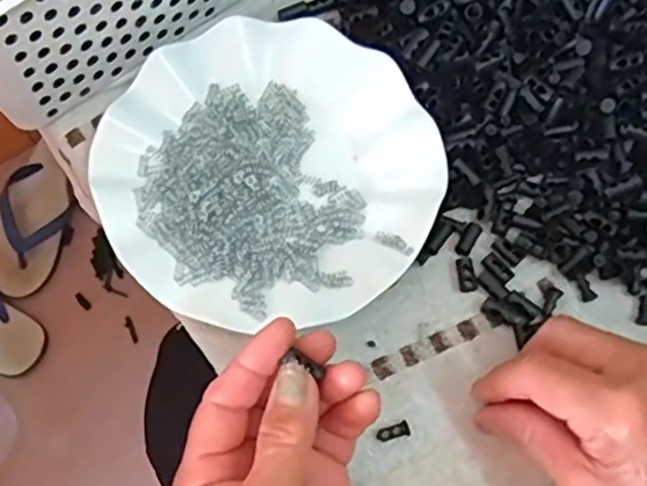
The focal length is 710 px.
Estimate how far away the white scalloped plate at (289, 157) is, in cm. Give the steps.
Endpoints: (88, 172), (448, 170)
Actual size ≈ 20.1 cm
Size in pixels = √((448 − 88)² + (172 − 170)²) = 360 px
Distance = focal length × actual size ÷ size in pixels = 710 × 20.1 ÷ 360 = 39.6 cm
